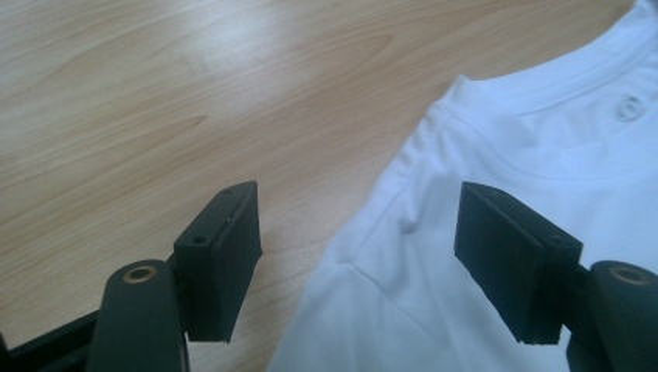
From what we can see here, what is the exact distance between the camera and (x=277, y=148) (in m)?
0.14

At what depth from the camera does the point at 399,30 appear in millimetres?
169

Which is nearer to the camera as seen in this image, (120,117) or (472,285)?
(472,285)

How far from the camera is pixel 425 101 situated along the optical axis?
5.83 inches

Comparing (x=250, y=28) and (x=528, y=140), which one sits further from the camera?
(x=250, y=28)

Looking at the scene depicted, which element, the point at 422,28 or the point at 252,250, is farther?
the point at 422,28

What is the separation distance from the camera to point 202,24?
168mm

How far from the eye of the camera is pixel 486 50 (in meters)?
0.16

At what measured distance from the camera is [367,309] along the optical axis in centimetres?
10.8

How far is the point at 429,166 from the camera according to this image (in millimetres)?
133

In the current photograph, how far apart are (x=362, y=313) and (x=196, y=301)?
5.7 centimetres

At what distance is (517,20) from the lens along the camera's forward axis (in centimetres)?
17.4

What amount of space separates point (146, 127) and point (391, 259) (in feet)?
0.36

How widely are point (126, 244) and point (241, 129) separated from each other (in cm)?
6.0

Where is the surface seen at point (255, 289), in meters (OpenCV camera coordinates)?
(-0.024, 0.034, 0.110)

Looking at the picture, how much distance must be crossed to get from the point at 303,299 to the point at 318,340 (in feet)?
0.04

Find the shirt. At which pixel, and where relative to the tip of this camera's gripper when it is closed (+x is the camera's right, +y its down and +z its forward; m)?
(543, 155), offset (0.078, -0.020, 0.023)

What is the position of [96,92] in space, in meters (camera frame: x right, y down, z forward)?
(-0.102, -0.041, 0.147)
